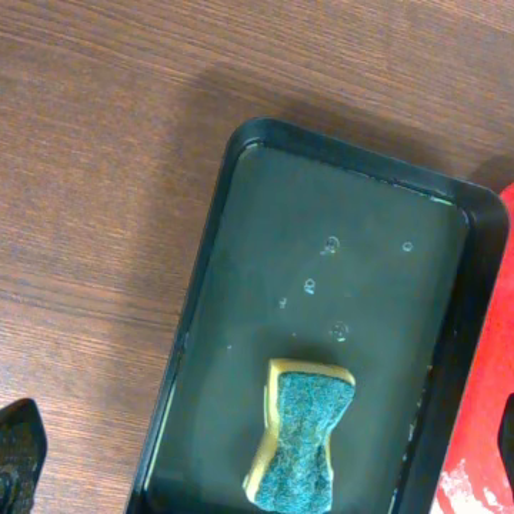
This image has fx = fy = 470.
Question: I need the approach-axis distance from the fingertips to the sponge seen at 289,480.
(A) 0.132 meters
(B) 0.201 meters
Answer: (A)

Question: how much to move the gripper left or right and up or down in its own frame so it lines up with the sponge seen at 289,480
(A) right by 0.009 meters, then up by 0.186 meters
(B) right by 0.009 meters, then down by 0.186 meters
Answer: (B)

